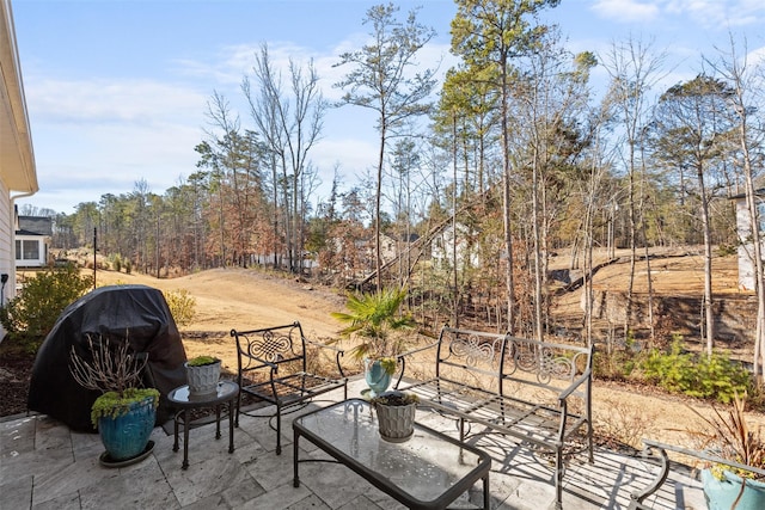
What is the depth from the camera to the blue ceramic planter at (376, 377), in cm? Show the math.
Opposite edges: (377, 359), (377, 396)
Real size parallel to the image plane ≈ 31.0 cm
Size in the image = 396 - 359 = 37 px
Focal length ≈ 350 px
Depth = focal length * real size / size in the image = 350 * 31.0 / 37 = 293.2 cm
